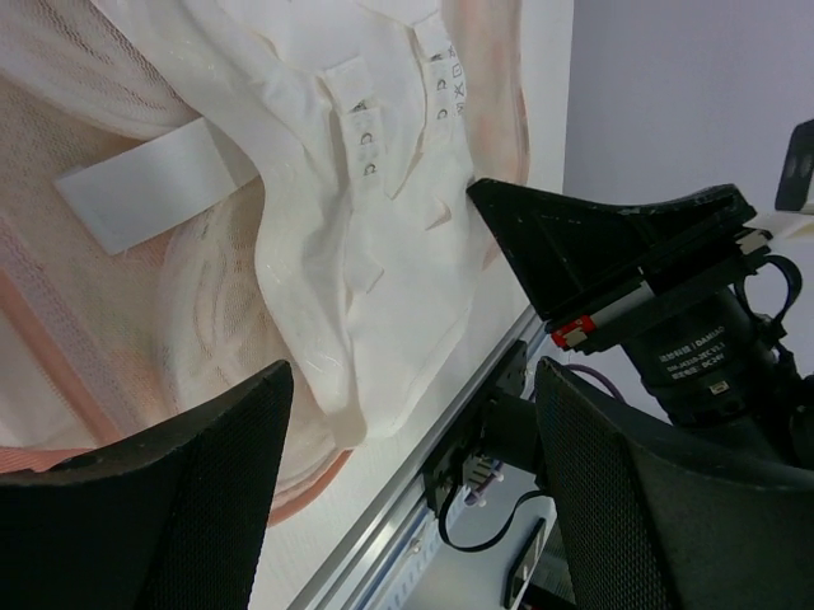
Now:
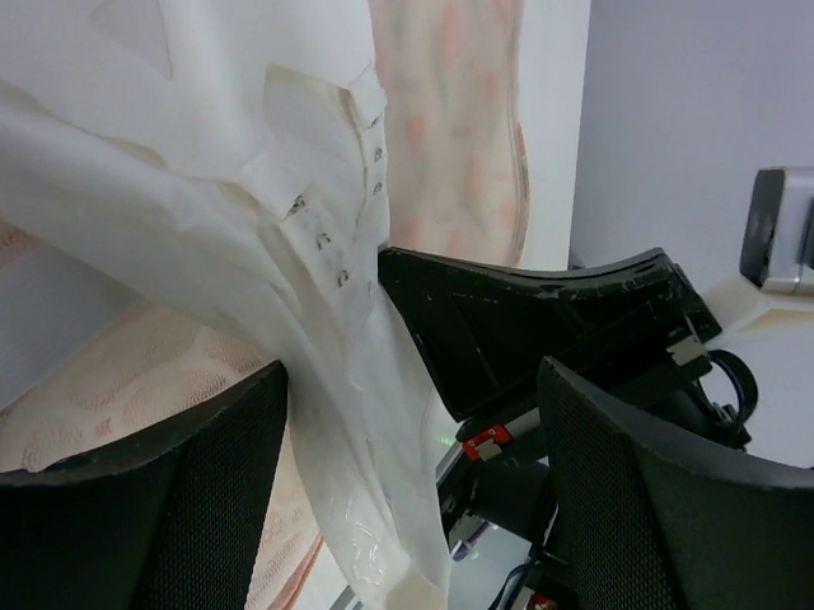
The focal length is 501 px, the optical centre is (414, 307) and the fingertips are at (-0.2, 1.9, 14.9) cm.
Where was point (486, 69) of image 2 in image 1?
[494, 37]
